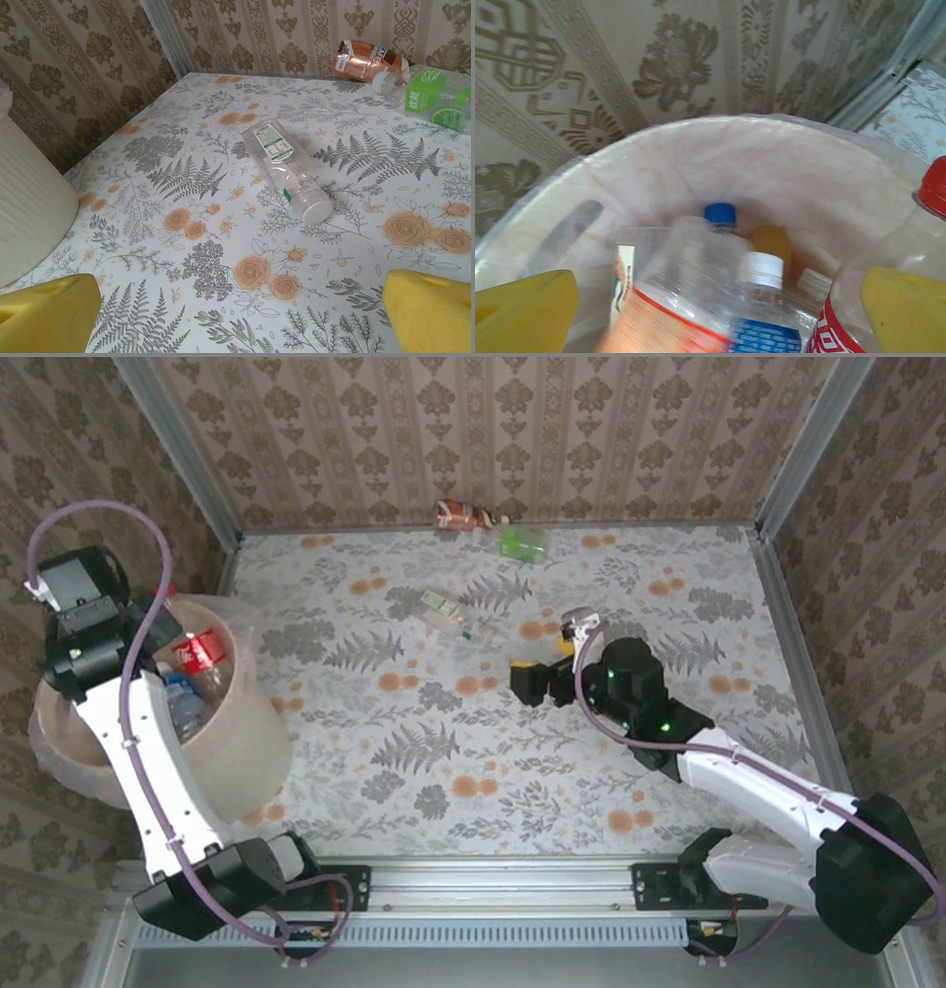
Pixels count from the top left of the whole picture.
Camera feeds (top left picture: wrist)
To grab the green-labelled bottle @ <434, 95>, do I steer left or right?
right
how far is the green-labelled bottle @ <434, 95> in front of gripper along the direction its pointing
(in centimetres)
approx. 29.7 centimetres
